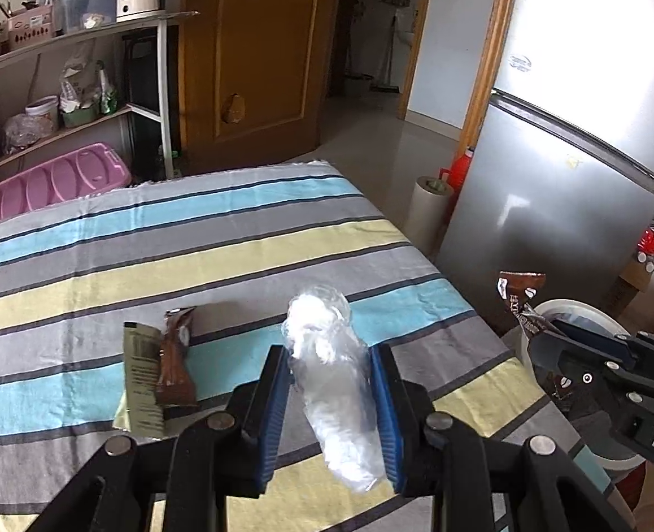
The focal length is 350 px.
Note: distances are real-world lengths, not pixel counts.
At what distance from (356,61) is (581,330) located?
3430 mm

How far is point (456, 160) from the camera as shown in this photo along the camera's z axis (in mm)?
1195

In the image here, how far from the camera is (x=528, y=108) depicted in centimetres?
62.1

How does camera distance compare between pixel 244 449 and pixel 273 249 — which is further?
pixel 273 249

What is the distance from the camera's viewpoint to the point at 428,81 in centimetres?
222.5

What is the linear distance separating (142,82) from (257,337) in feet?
3.859

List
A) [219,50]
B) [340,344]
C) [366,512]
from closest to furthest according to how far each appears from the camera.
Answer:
1. [340,344]
2. [366,512]
3. [219,50]

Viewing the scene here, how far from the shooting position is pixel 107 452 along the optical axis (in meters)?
0.061

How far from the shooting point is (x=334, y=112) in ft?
7.897

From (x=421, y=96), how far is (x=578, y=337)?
260.9 cm

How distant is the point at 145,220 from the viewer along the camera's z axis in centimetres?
33.2

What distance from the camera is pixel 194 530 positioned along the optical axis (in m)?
0.044

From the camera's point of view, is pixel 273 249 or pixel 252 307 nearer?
pixel 252 307

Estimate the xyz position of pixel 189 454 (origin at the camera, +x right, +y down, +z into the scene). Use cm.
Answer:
(-3.0, 4.2, 6.5)

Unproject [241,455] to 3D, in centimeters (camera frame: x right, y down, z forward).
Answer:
(-2.0, 4.4, 7.0)

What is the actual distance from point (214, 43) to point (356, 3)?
2338mm

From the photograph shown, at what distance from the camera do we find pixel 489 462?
6.7 centimetres

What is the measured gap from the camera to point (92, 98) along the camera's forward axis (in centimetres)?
87.2

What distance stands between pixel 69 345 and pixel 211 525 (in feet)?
0.775

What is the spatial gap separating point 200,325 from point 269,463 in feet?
0.616

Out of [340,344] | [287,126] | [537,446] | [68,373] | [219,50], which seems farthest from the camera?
[287,126]

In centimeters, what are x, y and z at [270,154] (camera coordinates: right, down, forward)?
(-25.8, -50.7, 150.9)

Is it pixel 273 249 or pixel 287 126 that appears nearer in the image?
pixel 273 249
